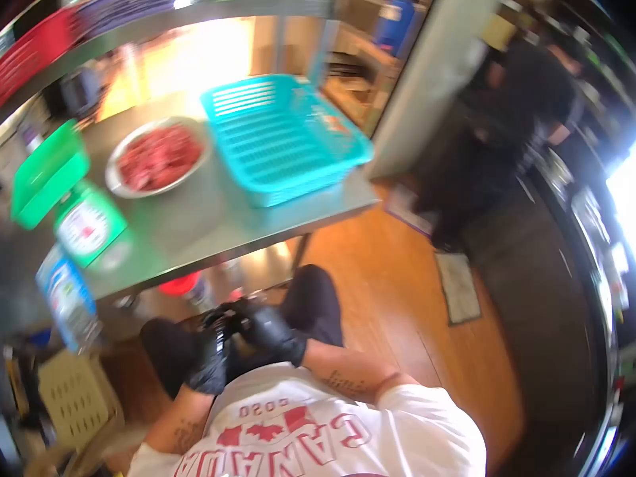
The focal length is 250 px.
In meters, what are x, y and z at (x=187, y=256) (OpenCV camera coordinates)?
(-0.260, 0.036, 0.437)

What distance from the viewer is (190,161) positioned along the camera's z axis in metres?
0.391

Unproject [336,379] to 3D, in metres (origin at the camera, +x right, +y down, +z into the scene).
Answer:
(0.034, 0.246, 0.378)

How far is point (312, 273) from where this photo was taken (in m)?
0.690

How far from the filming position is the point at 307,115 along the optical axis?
1.683 feet

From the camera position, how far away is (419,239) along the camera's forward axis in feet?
4.980

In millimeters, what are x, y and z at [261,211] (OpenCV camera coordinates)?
(-110, -53, 470)

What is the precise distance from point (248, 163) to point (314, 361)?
407mm

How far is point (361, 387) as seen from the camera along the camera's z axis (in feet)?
1.200

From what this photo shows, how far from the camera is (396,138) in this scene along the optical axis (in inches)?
50.64

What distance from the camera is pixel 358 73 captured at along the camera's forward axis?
1.996 m

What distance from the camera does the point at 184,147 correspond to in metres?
0.397

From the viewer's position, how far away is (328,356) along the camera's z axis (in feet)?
1.276

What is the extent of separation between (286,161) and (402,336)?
1.088 m

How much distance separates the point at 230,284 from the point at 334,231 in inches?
25.35

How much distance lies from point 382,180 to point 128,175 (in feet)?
4.859
